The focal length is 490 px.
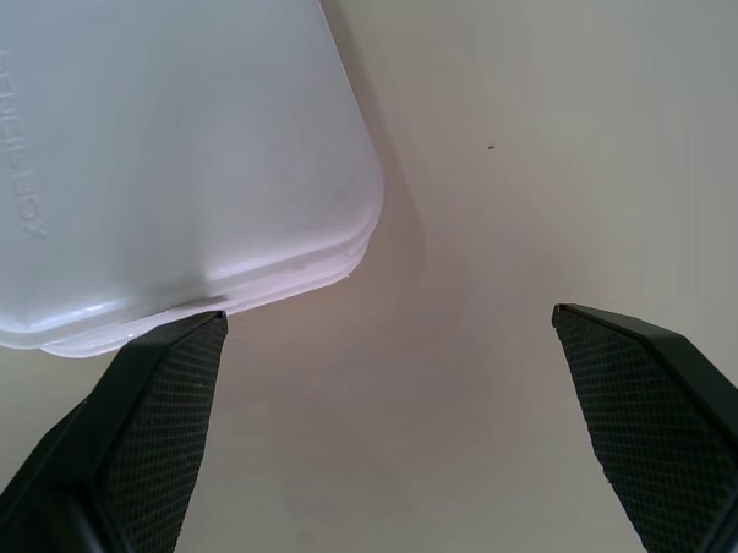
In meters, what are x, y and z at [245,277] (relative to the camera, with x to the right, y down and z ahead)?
(-0.024, 0.000, 0.095)

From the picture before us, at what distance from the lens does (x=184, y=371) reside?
7.6 cm

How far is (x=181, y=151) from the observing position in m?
0.096

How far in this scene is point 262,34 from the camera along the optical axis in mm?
105

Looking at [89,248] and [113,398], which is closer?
[113,398]

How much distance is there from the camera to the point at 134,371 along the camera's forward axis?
0.066 meters

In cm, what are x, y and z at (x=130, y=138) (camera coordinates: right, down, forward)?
(-4.8, -2.8, 9.5)

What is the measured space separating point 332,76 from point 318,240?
3.8 cm

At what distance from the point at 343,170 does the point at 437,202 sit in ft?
0.127

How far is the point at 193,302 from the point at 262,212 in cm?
2.2

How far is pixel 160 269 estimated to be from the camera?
0.298 ft

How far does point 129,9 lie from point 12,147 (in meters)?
0.038

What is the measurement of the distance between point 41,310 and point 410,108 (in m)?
0.105

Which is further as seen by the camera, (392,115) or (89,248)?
(392,115)

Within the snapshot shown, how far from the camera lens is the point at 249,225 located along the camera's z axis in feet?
0.310

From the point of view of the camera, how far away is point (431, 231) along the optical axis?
12.7 centimetres

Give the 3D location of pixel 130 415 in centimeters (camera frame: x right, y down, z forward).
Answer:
(-3.0, 1.7, 5.9)

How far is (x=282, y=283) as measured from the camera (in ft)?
0.345

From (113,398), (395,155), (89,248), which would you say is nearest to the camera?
(113,398)

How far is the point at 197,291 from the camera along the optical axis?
0.304 feet

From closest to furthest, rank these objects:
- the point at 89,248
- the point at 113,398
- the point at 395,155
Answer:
the point at 113,398, the point at 89,248, the point at 395,155

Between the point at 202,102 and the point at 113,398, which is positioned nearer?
the point at 113,398

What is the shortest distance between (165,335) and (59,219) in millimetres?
37
